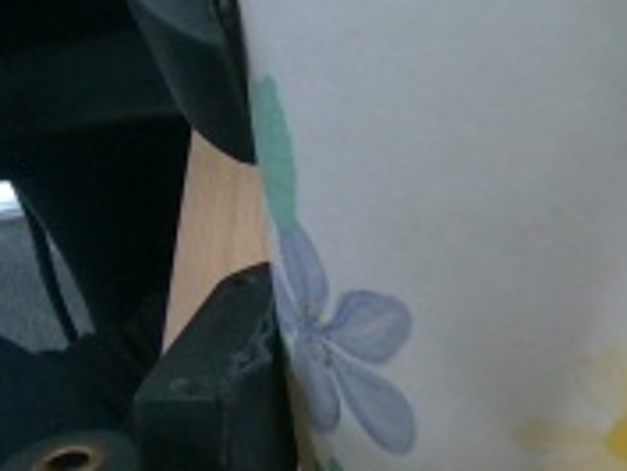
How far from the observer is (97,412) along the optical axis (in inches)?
12.43

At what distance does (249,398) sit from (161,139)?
35.1 cm

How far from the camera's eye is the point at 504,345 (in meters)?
0.059

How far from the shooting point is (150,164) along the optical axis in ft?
1.394

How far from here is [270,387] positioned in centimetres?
7.9

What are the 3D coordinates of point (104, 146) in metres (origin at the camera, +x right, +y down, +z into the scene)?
(-0.103, -0.044, 0.415)

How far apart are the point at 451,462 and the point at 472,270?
1.9 centimetres

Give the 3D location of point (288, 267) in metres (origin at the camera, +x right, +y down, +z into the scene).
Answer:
(-0.002, 0.003, 0.071)

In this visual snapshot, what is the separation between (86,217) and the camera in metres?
0.454

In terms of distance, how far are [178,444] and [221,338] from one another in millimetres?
13

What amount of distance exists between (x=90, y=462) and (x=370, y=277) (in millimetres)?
29

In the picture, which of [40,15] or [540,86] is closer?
[540,86]

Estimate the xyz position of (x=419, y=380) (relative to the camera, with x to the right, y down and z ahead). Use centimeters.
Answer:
(0.9, 1.2, 6.4)

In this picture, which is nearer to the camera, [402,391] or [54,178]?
[402,391]

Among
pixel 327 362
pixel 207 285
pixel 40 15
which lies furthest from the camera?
pixel 40 15

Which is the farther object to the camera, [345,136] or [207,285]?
[207,285]

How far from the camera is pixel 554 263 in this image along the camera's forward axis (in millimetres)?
55

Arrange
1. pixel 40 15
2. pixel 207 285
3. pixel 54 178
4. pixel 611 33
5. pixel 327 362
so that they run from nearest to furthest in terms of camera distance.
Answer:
1. pixel 611 33
2. pixel 327 362
3. pixel 207 285
4. pixel 54 178
5. pixel 40 15

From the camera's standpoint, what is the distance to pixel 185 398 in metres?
0.070

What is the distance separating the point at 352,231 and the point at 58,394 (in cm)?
29.0

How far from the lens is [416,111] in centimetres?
5.4

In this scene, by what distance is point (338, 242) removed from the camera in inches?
2.48

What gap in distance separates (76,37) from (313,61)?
1.535 feet
